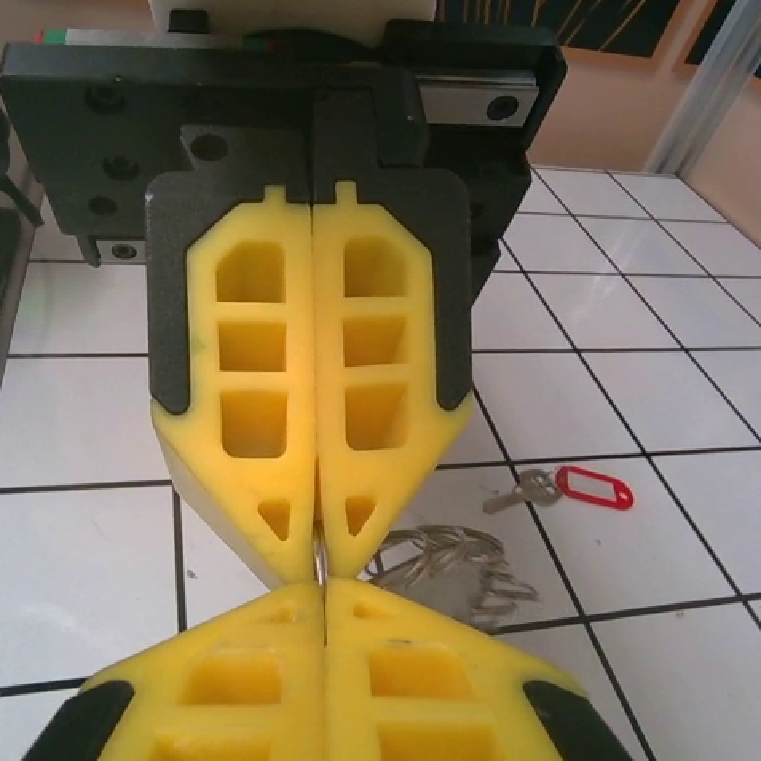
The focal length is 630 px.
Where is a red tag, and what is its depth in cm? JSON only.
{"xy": [622, 498], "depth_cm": 37.7}
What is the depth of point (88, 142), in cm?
11.2
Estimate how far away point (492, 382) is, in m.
0.436
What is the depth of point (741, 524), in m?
0.379
